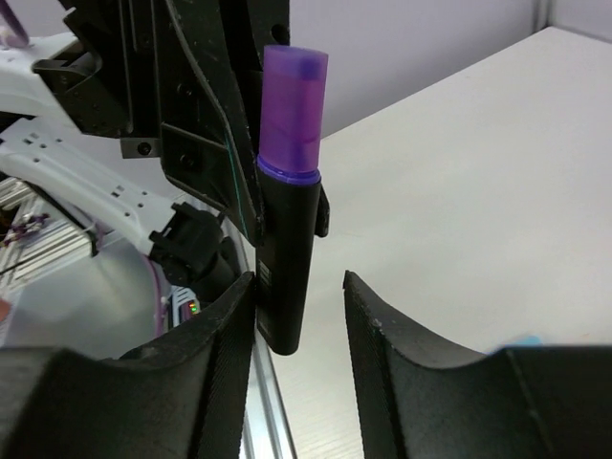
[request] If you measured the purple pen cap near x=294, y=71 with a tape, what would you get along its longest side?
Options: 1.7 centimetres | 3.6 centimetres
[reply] 3.6 centimetres
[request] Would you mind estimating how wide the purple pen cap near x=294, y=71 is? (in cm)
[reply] 1.7 centimetres
